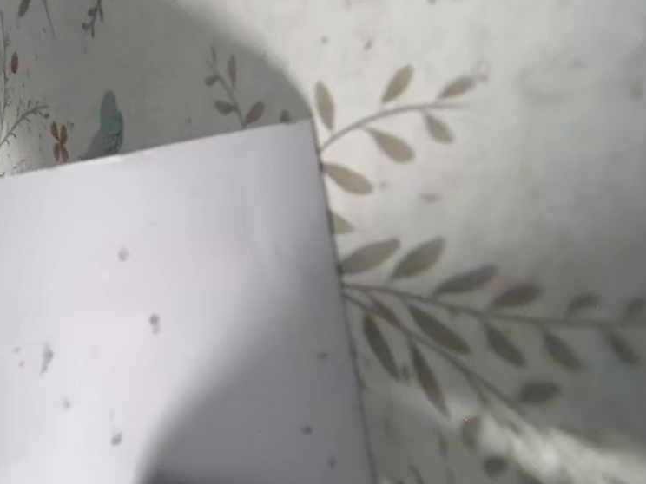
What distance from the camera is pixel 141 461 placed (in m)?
0.093

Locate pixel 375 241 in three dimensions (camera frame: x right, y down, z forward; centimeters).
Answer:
(0.7, 0.0, 9.2)

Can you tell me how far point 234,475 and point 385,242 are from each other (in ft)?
0.137

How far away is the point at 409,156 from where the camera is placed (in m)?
0.085

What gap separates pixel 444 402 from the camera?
9.1 centimetres

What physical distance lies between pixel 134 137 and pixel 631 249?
9.8 centimetres

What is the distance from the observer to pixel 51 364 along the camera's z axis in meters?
0.088

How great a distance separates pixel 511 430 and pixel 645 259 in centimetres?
2.7

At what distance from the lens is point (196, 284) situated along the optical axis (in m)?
0.091

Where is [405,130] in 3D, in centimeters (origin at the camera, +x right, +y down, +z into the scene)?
(1.0, -1.4, 8.5)

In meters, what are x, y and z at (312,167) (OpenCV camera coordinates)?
(-0.002, -0.011, 0.095)

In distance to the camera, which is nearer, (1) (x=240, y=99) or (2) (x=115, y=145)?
(1) (x=240, y=99)

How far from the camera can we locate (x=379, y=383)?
98mm

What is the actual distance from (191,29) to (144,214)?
4.1 cm

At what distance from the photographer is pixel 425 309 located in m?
0.089

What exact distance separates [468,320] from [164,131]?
0.071 m

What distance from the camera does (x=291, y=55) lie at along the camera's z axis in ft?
0.310

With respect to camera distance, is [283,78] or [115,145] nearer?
[283,78]

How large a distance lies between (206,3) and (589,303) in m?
0.074

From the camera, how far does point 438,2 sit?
0.254ft
